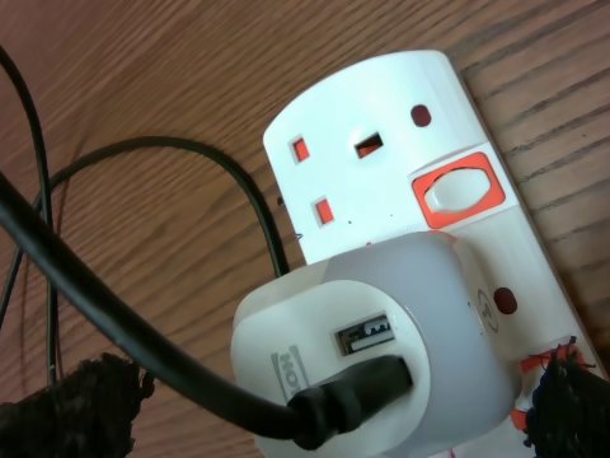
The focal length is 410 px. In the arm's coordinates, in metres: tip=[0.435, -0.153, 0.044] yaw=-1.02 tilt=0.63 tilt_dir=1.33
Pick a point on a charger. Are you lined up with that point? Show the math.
Charger: pixel (80, 286)
Going straight down, the gripper lands at: (340, 378)
Gap right in the picture ≈ -0.013 m
Gap up in the picture ≈ 0.026 m
Picture right, in the arm's axes = (cos(yaw), sin(yaw)) = (cos(-1.02), sin(-1.02)) = (0.523, -0.852)
Picture up, in the arm's axes = (-sin(yaw), cos(yaw)) = (0.852, 0.523)
Move = gap right × picture right + gap up × picture up = -0.013 × (0.523, -0.852) + 0.026 × (0.852, 0.523) = (0.015, 0.025) m
Target = tip + move = (0.435, -0.153) + (0.015, 0.025) = (0.450, -0.128) m
Length of the move = √(0.015² + 0.025²) = 0.029 m
Lined up (within 0.02 m)? 0.029 ≥ 0.02, so no
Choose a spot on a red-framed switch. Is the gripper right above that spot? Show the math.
Red-framed switch: pixel (459, 191)
Going straight down, the gripper lands at: (340, 378)
Gap right in the picture ≈ 0.020 m
Gap up in the picture ≈ 0.044 m
Picture right, in the arm's axes = (cos(yaw), sin(yaw)) = (cos(-1.02), sin(-1.02)) = (0.523, -0.852)
Picture up, in the arm's axes = (-sin(yaw), cos(yaw)) = (0.852, 0.523)
Move = gap right × picture right + gap up × picture up = 0.020 × (0.523, -0.852) + 0.044 × (0.852, 0.523) = (0.048, 0.006) m
Target = tip + move = (0.435, -0.153) + (0.048, 0.006) = (0.483, -0.147) m
Length of the move = √(0.048² + 0.006²) = 0.048 m
Lined up (within 0.02 m)? 0.048 ≥ 0.02, so no
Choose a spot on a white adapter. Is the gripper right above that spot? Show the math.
White adapter: pixel (359, 312)
Going straight down, the gripper lands at: (340, 378)
Gap right in the picture ≈ 0.007 m
Gap up in the picture ≈ 0.017 m
Picture right, in the arm's axes = (cos(yaw), sin(yaw)) = (cos(-1.02), sin(-1.02)) = (0.523, -0.852)
Picture up, in the arm's axes = (-sin(yaw), cos(yaw)) = (0.852, 0.523)
Move = gap right × picture right + gap up × picture up = 0.007 × (0.523, -0.852) + 0.017 × (0.852, 0.523) = (0.018, 0.003) m
Target = tip + move = (0.435, -0.153) + (0.018, 0.003) = (0.453, -0.150) m
Length of the move = √(0.018² + 0.003²) = 0.018 m
Lined up (within 0.02 m)? 0.018 < 0.02, so yes
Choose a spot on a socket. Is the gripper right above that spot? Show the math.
Socket: pixel (359, 127)
Going straight down, the gripper lands at: (340, 378)
Gap right in the picture ≈ -0.010 m (measured parallel to the ground, though from here the point appears right of the landing spot)
Gap up in the picture ≈ 0.065 m
Picture right, in the arm's axes = (cos(yaw), sin(yaw)) = (cos(-1.02), sin(-1.02)) = (0.523, -0.852)
Picture up, in the arm's axes = (-sin(yaw), cos(yaw)) = (0.852, 0.523)
Move = gap right × picture right + gap up × picture up = -0.010 × (0.523, -0.852) + 0.065 × (0.852, 0.523) = (0.050, 0.043) m
Target = tip + move = (0.435, -0.153) + (0.050, 0.043) = (0.485, -0.110) m
Length of the move = √(0.050² + 0.043²) = 0.066 m
Lined up (within 0.02 m)? 0.066 ≥ 0.02, so no
